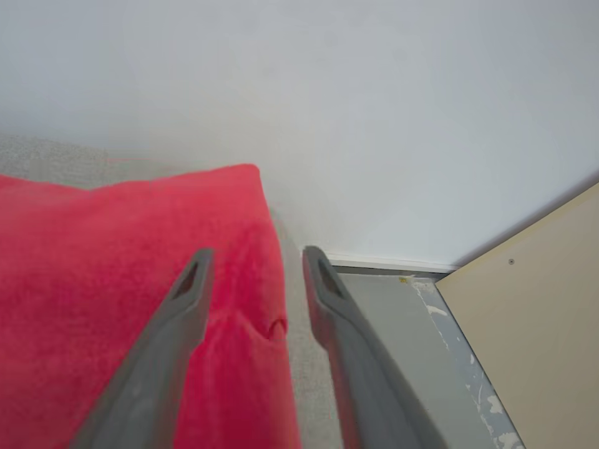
<question>Of the pale wall located at (306, 93) and the beige panel located at (568, 312), is the latter farther from the camera?
a) No
b) Yes</question>
<answer>b</answer>
<question>How much farther off is point (371, 131) than point (108, 127)?
a) 49.2 cm
b) 22.5 cm
c) 10.3 cm</question>
<answer>c</answer>
<question>Depth to point (452, 99), please.
a) 63.8 cm
b) 16.1 cm
c) 40.3 cm
d) 25.5 cm</question>
<answer>c</answer>
<question>If you stretched a string from the pale wall located at (306, 93) straight to point (579, 274), how long would it be?
a) 90.7 cm
b) 129.4 cm
c) 63.6 cm
d) 184.7 cm</question>
<answer>c</answer>
<question>Point (579, 274): less than 40 cm from camera?
a) Yes
b) No</question>
<answer>b</answer>
<question>Point (536, 113) vs point (501, 47): how much deeper into the scene is the first?
a) 9.1 cm
b) 5.4 cm
c) 3.2 cm
d) 1.9 cm</question>
<answer>a</answer>
<question>Say the depth of point (118, 58).
a) 26.4 cm
b) 6.4 cm
c) 13.0 cm
d) 3.1 cm</question>
<answer>a</answer>
<question>What's the 3D distance point (452, 99) to the beige panel located at (568, 312)?
a) 48.0 cm
b) 27.8 cm
c) 16.1 cm</question>
<answer>a</answer>
